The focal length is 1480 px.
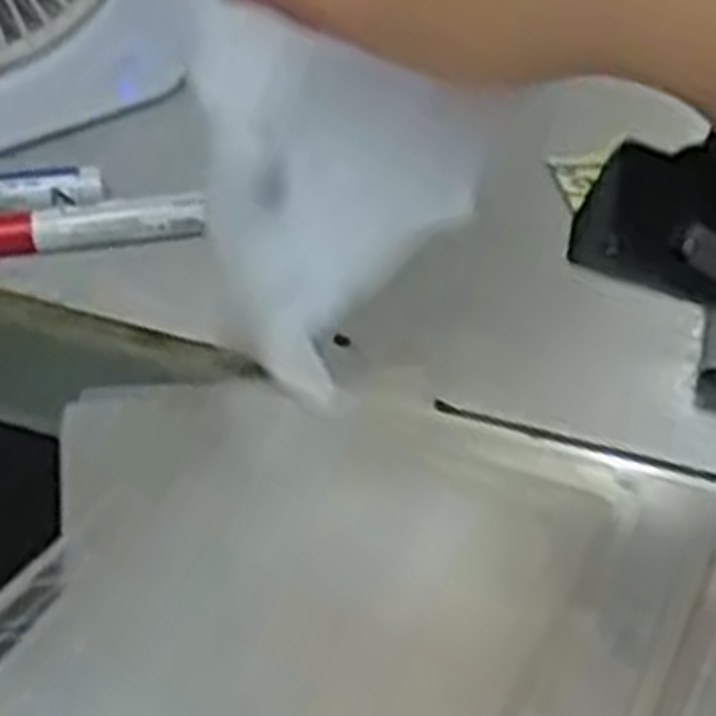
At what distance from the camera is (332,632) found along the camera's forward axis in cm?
33.7

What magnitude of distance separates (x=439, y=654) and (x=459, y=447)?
87 millimetres

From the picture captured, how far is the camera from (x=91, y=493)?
0.410 meters

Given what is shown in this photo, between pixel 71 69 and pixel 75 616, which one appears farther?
pixel 71 69

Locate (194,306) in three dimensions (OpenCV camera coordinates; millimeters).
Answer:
(-58, -18, 522)

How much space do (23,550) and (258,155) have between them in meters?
0.153

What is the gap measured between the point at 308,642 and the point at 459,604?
37mm

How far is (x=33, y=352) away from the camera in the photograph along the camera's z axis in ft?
1.661

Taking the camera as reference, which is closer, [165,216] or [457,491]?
[457,491]

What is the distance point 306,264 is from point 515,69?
0.329 ft

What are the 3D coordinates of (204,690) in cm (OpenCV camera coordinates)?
(-3.4, 7.5, 32.6)

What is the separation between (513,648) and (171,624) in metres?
0.080

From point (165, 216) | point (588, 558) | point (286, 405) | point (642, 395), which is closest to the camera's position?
point (588, 558)

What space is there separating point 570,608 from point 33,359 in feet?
0.754

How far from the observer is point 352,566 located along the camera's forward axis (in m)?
0.358

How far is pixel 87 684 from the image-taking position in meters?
0.331

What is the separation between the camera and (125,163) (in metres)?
0.661

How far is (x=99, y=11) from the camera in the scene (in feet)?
2.035

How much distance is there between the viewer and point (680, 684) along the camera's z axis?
1.139 ft

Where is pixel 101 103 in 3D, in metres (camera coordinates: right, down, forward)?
(-0.112, -0.111, 0.646)

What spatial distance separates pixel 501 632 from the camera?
0.340 meters

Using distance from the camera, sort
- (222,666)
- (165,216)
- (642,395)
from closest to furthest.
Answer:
(222,666) < (642,395) < (165,216)

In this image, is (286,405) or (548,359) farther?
(548,359)
